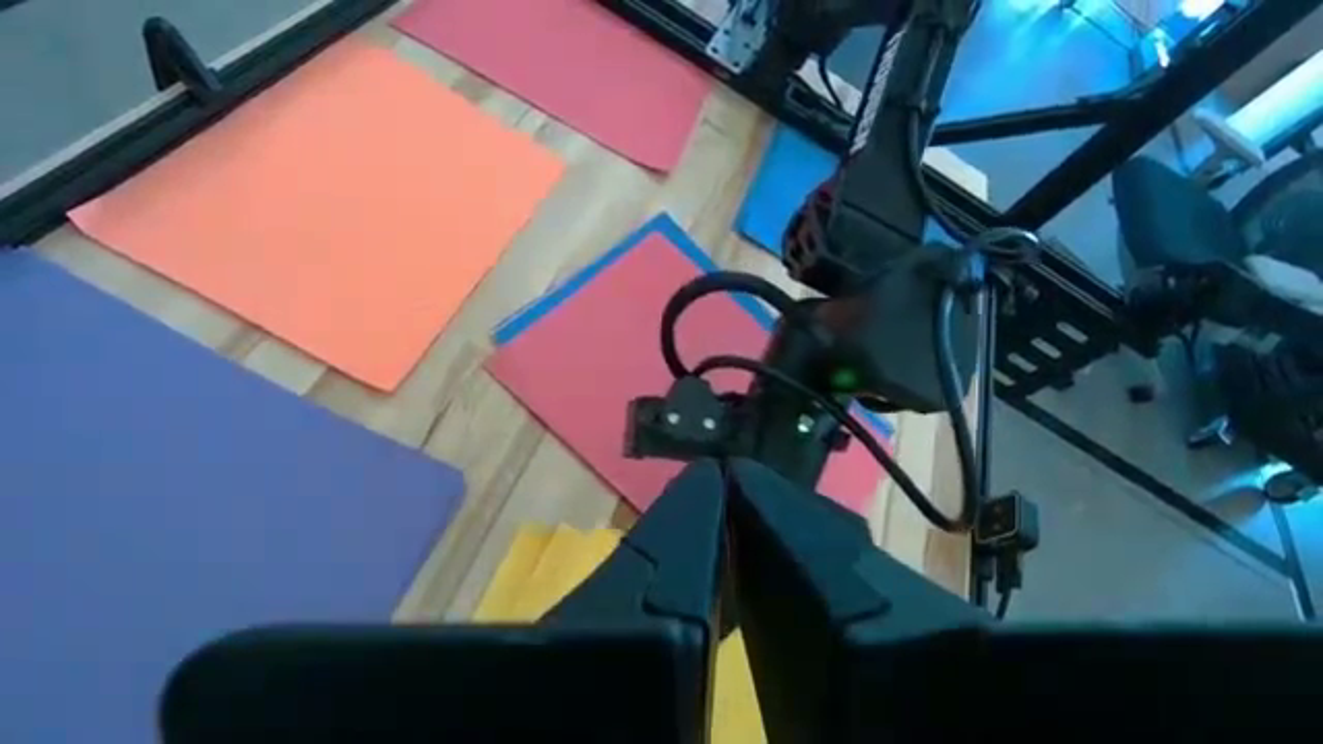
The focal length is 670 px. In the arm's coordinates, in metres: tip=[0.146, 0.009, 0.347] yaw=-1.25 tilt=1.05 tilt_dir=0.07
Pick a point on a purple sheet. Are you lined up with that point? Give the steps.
Purple sheet: at (213, 513)
Where the gripper would land, going straight down: below the image
Error right in the image ~ -0.147 m
Error up in the image ~ 0.117 m
Image right, in the arm's axes = (cos(yaw), sin(yaw)) = (cos(-1.25), sin(-1.25)) = (0.315, -0.949)
Image up, in the arm's axes = (-sin(yaw), cos(yaw)) = (0.949, 0.315)
Move = error right * image right + error up * image up = -0.147 * (0.315, -0.949) + 0.117 * (0.949, 0.315) = (0.065, 0.176) m
Goal = tip + move = (0.146, 0.009) + (0.065, 0.176) = (0.211, 0.185) m
Length of the move = sqrt(0.065**2 + 0.176**2) = 0.188 m
Lined up (within 0.02 m)? 0.188 >= 0.02, so no
